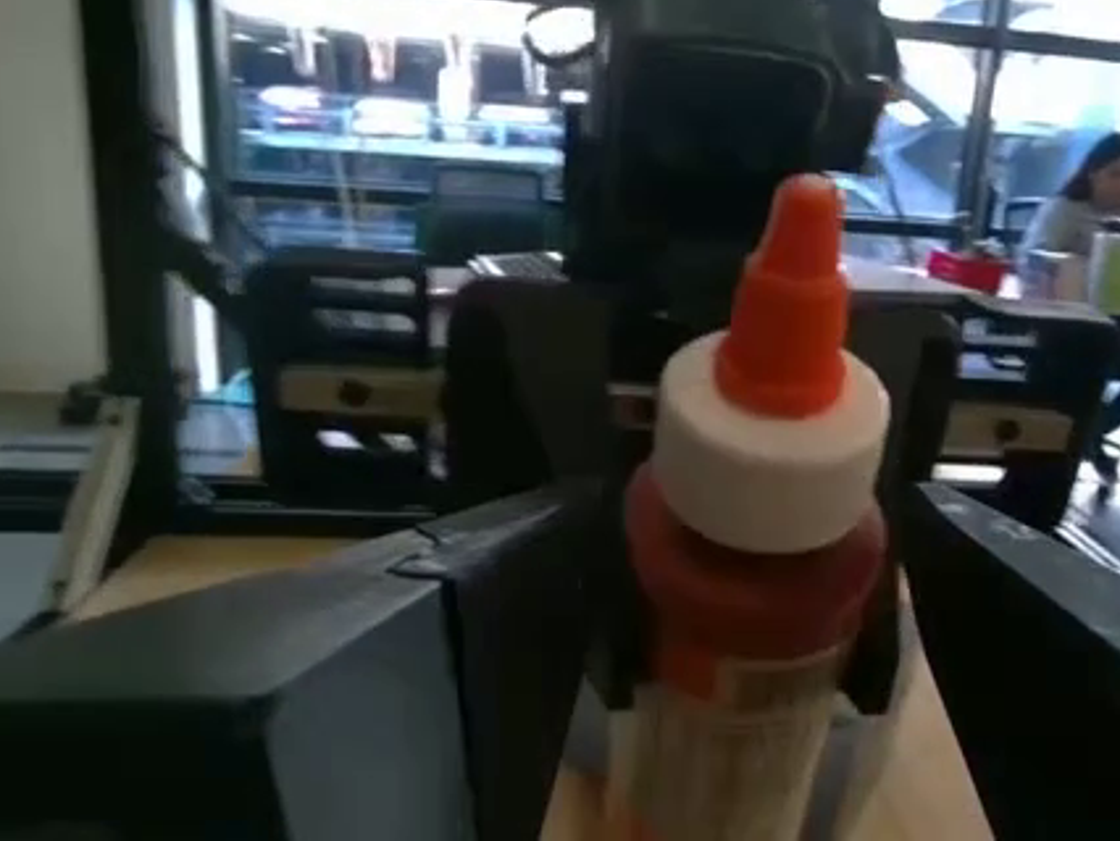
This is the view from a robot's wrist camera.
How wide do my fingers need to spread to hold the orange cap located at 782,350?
about 1.2 cm

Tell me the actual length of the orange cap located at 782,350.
about 2.6 cm

